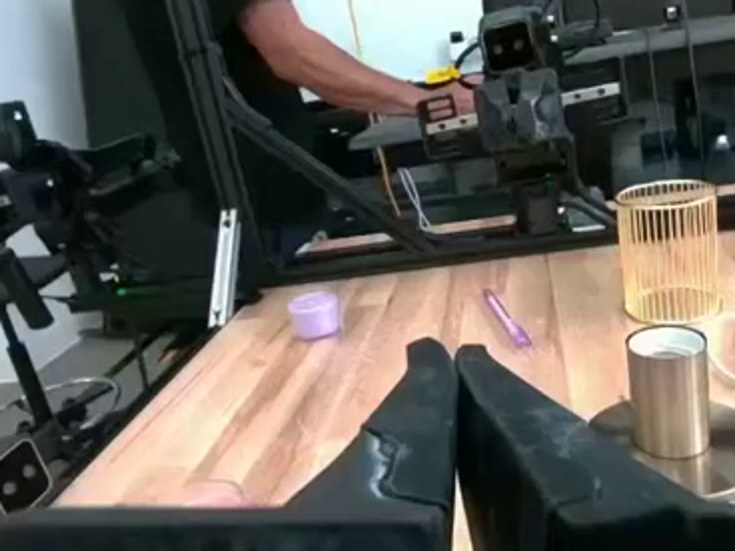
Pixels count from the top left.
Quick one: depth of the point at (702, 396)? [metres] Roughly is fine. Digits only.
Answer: 0.33
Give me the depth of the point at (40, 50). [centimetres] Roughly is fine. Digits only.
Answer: 283
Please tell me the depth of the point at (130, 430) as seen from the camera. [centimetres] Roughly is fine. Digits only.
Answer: 54
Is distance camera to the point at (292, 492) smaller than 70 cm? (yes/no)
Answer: yes
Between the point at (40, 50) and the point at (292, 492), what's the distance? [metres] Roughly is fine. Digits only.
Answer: 2.99
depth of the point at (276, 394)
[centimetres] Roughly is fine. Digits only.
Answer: 55
